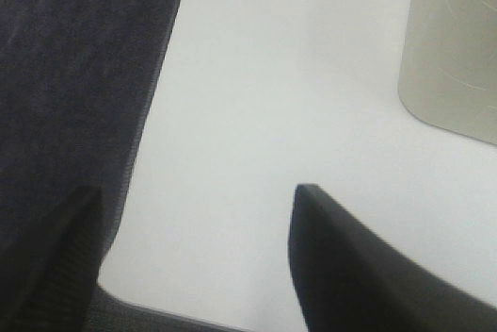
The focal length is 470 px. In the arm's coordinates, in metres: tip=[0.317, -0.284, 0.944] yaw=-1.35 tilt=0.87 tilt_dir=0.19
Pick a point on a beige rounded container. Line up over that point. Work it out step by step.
Beige rounded container: at (447, 82)
Spot straight below the gripper: (176, 305)
Error right in the picture ≈ 0.191 m
Error up in the picture ≈ 0.143 m
Picture right, in the arm's axes = (cos(yaw), sin(yaw)) = (cos(-1.35), sin(-1.35)) = (0.219, -0.976)
Picture up, in the arm's axes = (-sin(yaw), cos(yaw)) = (0.976, 0.219)
Move = error right × picture right + error up × picture up = 0.191 × (0.219, -0.976) + 0.143 × (0.976, 0.219) = (0.181, -0.155) m
New position = tip + move = (0.317, -0.284) + (0.181, -0.155) = (0.498, -0.439) m
Distance to move = √(0.181² + (-0.155)²) = 0.238 m
Lined up before the move (within 0.02 m)? 0.238 ≥ 0.02, so no
